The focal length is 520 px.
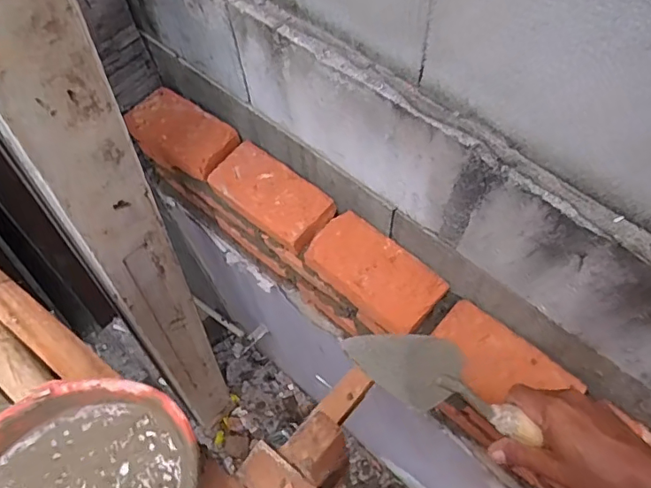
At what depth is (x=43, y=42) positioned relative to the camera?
0.542 metres

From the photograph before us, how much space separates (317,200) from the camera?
850 millimetres

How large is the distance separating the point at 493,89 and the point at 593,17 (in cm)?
12.3

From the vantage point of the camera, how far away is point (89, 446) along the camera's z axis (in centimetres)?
58.3

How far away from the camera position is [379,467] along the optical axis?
205.4cm

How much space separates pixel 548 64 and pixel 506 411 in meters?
0.305

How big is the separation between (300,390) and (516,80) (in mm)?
1916

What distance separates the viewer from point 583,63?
1.335 ft

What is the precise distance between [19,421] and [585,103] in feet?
2.108

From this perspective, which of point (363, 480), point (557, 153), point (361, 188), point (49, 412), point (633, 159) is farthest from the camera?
point (363, 480)

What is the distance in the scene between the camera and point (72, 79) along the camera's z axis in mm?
596

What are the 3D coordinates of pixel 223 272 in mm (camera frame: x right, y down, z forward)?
(-313, 88, 1586)

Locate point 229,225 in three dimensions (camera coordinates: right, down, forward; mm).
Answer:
(-189, -36, 1019)

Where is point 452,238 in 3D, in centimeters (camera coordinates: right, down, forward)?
(16.8, -0.8, 68.3)

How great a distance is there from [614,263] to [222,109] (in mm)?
684

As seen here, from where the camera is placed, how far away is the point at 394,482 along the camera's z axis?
2030mm

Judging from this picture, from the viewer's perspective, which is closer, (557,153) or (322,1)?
(557,153)

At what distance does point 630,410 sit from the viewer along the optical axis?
2.167 feet

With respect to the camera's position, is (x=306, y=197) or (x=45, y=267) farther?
(x=45, y=267)

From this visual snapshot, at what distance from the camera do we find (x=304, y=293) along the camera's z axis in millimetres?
997

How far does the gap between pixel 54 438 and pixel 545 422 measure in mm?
525

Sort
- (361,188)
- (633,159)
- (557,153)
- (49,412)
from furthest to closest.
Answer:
1. (361,188)
2. (49,412)
3. (557,153)
4. (633,159)

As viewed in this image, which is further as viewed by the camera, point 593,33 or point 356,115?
point 356,115
